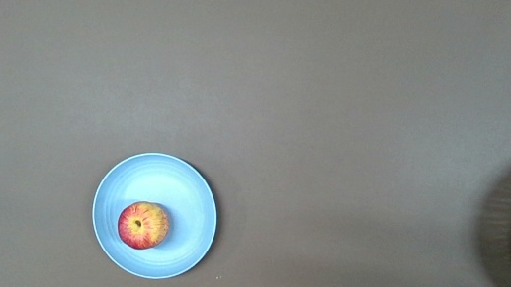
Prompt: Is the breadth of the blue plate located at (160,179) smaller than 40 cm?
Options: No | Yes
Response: Yes

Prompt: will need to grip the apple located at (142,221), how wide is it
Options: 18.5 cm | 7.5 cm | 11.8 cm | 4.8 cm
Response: 7.5 cm

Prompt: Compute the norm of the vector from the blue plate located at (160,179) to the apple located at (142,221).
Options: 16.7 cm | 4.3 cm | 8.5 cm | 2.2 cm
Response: 8.5 cm

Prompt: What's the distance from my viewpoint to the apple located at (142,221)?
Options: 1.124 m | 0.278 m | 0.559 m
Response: 0.559 m

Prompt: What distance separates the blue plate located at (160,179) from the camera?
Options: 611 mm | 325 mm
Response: 611 mm

